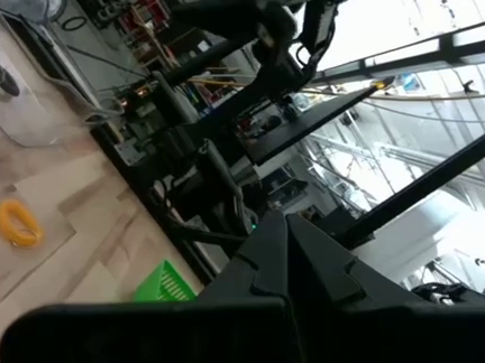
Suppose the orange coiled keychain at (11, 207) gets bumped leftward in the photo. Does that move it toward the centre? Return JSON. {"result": "no"}
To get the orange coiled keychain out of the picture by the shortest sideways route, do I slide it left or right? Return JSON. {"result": "left"}
